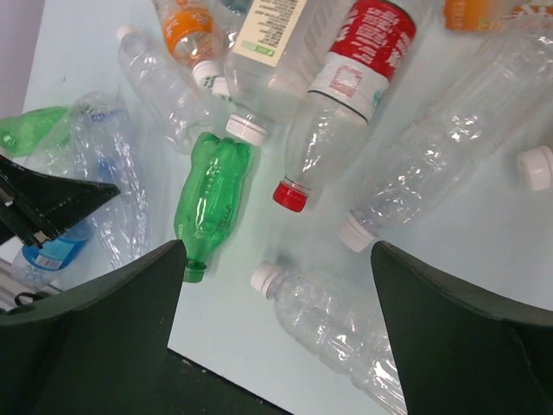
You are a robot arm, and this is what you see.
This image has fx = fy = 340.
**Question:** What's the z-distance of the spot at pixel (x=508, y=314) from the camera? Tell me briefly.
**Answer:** Looks like 70mm.

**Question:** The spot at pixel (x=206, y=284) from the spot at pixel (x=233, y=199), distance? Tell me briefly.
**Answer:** Roughly 112mm in a straight line.

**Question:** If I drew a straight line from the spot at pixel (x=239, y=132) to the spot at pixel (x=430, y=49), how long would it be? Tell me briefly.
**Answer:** About 191mm.

